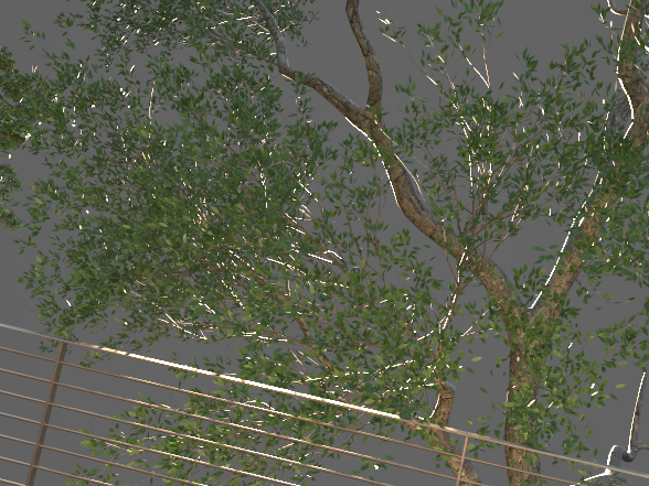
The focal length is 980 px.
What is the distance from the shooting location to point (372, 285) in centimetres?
647

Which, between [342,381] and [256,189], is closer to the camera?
[342,381]

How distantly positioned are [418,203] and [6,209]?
45.7 feet

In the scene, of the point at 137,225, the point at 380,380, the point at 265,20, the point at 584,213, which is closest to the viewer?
the point at 584,213

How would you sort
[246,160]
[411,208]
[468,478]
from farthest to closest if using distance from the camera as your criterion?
[411,208] > [468,478] > [246,160]

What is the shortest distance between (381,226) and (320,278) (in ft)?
2.08

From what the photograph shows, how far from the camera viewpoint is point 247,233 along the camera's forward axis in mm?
7499

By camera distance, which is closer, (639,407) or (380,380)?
(380,380)

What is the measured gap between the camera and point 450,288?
812 centimetres

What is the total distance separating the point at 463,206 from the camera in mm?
6918

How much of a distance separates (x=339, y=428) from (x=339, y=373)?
2014 millimetres

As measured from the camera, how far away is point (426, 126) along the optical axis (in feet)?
21.6

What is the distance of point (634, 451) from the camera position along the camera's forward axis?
13.9m

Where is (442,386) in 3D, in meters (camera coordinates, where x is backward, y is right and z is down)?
(-8.86, 1.06, 1.30)

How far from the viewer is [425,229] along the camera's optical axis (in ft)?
37.7

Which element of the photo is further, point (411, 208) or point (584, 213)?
point (411, 208)

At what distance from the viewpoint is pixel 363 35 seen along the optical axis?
10.7 meters

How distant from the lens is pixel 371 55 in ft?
35.2

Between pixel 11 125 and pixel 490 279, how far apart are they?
1363cm

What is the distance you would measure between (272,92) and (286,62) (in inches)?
80.9

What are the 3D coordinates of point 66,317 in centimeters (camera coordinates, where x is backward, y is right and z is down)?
(-1037, -254, 74)

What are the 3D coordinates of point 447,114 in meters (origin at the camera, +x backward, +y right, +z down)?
(-6.64, 0.84, -0.89)

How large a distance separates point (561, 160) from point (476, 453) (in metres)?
2.14
